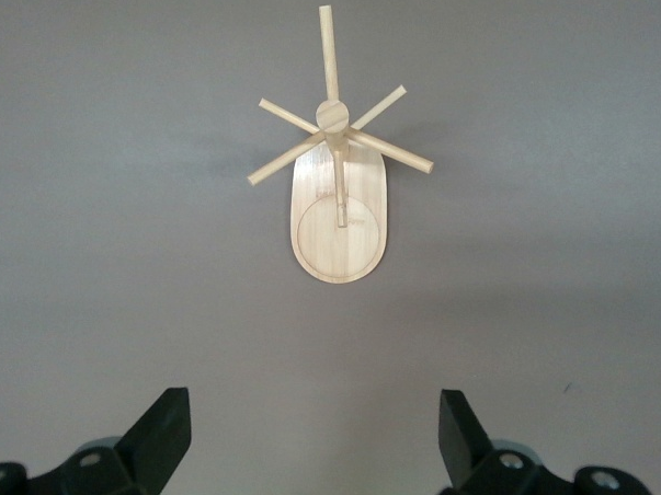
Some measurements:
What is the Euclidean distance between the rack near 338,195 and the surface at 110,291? 41.3 centimetres.
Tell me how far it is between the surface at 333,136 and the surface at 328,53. 6.7 centimetres.
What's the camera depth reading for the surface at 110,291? 64.4 centimetres.
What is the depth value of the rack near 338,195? 44.4 centimetres.
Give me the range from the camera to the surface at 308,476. 67.1 centimetres.
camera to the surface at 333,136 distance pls 34.2 centimetres.
